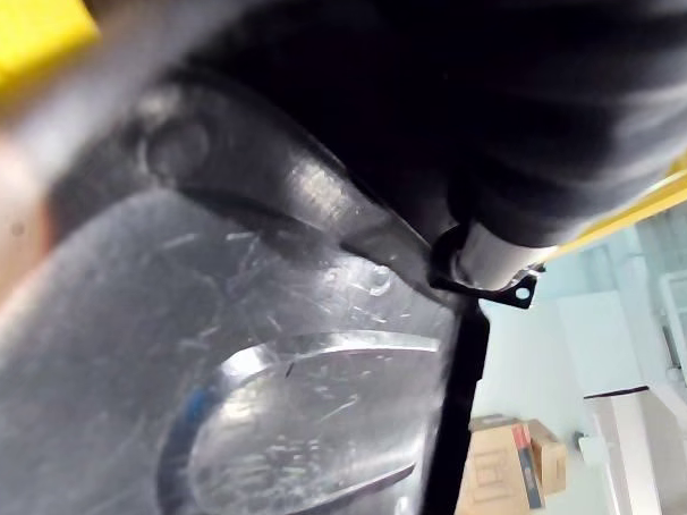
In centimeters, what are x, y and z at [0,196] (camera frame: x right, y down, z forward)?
(-6.8, -1.2, 7.1)

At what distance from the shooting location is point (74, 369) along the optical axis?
90mm

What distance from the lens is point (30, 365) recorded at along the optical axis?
0.081 m

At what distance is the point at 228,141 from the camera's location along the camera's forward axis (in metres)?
0.112

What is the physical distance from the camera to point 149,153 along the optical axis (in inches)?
3.67

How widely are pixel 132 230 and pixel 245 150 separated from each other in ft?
0.144

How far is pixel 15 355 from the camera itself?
78 millimetres

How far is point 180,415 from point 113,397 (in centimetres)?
2.7

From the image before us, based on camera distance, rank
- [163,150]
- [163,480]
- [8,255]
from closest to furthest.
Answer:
[8,255], [163,150], [163,480]

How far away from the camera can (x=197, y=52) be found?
0.096m

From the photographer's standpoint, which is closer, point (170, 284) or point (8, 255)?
point (8, 255)

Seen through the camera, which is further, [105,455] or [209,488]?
[209,488]

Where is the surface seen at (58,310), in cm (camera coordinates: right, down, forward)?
(-6.9, 1.3, 8.6)

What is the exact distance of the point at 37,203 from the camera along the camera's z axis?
0.254 feet

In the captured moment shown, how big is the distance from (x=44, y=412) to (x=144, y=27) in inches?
3.84

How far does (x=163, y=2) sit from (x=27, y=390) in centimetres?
9.7

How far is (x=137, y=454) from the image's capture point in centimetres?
11.8

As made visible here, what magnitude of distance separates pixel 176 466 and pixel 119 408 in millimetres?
45

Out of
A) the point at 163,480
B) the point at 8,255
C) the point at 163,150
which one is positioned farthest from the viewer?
the point at 163,480

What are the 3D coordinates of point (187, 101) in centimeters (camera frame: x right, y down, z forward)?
(-4.2, -4.2, 9.7)

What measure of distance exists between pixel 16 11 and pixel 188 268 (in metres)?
0.068

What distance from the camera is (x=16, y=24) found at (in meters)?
0.065
